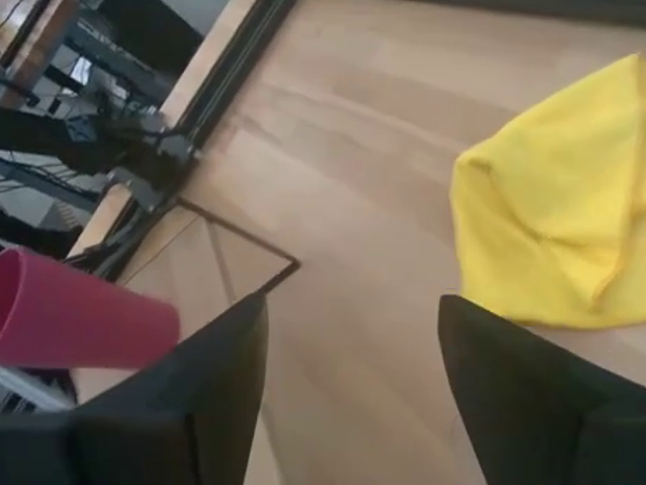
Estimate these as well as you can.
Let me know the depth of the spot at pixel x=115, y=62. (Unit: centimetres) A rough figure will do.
The spot at pixel x=115, y=62 sits about 190 centimetres away.
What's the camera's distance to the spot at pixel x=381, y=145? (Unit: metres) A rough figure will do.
Close to 0.52 metres.
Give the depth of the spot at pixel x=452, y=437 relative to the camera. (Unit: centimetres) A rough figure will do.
Roughly 37 centimetres from the viewpoint.
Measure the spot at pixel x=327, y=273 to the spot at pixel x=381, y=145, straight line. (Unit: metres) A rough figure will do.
Straight line: 0.16 metres.
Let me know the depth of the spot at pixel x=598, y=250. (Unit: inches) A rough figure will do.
Around 13 inches.
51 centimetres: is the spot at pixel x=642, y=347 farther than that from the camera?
No
